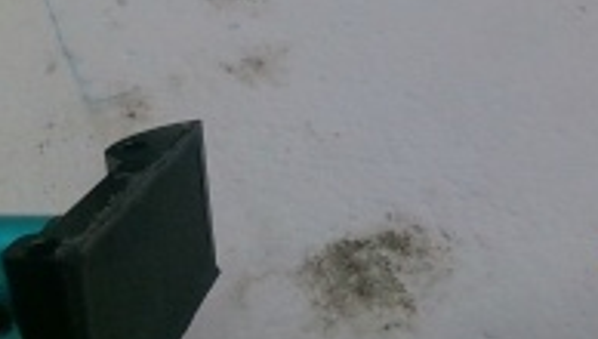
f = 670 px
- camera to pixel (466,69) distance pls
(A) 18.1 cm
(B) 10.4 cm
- A
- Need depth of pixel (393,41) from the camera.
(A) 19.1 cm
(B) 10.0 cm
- A
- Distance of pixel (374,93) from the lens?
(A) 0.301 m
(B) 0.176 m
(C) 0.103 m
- B
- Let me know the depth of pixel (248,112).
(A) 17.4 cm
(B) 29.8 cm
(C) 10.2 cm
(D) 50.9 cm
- A
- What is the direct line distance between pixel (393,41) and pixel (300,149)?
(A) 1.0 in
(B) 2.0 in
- B
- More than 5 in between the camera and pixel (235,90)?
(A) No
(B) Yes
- B
